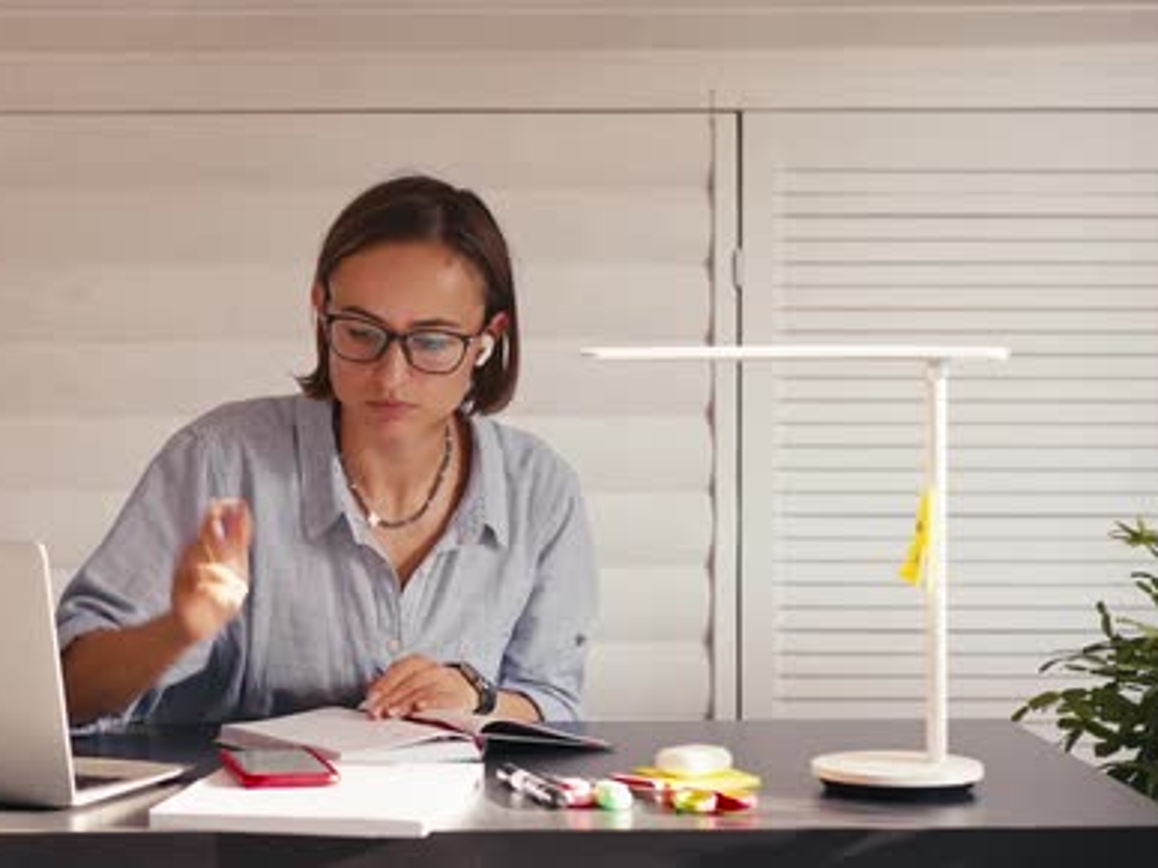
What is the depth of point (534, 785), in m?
2.354
